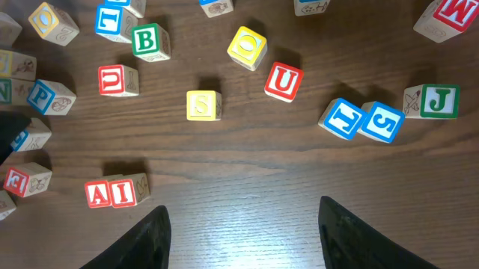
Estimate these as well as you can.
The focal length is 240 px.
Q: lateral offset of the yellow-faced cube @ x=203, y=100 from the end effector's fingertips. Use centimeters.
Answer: 3.5 centimeters left.
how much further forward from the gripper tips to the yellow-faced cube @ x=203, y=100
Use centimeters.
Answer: 16.5 centimeters.
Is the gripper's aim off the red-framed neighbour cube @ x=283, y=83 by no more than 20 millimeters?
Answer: No.
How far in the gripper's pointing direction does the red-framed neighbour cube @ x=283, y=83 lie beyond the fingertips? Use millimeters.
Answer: 160 millimeters.
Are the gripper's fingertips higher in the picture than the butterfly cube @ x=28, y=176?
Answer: No.
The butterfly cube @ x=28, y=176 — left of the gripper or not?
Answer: Yes.
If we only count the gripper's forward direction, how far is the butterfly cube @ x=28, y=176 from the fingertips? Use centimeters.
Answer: 16.1 centimeters.
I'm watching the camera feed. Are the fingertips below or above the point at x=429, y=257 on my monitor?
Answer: Above.
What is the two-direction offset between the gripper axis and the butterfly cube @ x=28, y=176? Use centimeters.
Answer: 24.5 centimeters left / 9.2 centimeters down.
